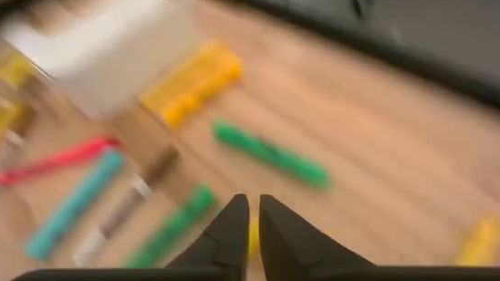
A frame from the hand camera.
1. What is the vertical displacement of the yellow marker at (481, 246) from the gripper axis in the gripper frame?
8.0 cm down
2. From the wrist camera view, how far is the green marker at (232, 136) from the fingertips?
19.3 cm
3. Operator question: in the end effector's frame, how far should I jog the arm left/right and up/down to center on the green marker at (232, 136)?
0.5 cm to the left, 3.0 cm down
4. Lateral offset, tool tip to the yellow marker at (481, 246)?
17.4 cm to the right
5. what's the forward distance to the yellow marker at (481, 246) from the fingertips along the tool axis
8.1 cm
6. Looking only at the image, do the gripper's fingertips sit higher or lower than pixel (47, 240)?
higher
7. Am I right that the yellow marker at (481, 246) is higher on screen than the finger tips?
no
